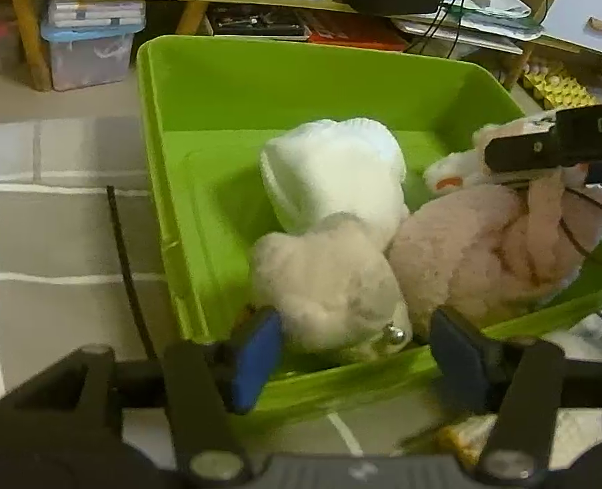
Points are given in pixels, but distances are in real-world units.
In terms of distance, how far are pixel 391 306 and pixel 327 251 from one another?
0.102ft

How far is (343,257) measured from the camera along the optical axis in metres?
0.18

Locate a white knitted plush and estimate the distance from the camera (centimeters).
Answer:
[331,177], 22.8 centimeters

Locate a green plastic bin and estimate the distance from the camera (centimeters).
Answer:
(217,91), 28.9 centimeters

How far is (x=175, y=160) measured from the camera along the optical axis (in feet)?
0.93

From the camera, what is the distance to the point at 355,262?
0.18m

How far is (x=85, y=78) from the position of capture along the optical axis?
2.474 ft

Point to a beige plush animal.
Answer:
[325, 276]

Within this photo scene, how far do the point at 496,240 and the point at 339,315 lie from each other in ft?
0.31

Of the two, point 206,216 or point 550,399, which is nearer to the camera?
point 550,399

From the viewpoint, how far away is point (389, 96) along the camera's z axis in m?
0.34

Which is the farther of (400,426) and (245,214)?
(245,214)

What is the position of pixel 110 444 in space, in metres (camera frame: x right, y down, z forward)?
(-0.028, 0.029, 0.065)

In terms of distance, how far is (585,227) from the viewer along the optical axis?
20.8 centimetres

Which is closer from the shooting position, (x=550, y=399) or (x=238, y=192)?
(x=550, y=399)

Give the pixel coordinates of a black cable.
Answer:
(123, 252)

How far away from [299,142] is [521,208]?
0.11 metres

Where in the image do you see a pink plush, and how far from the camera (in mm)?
(486,257), 214 mm

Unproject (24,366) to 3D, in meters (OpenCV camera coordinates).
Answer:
(-0.117, 0.053, 0.182)

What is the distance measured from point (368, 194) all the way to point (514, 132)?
0.281 ft

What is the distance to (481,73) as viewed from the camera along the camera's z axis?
341 mm

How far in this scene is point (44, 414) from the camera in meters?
0.07
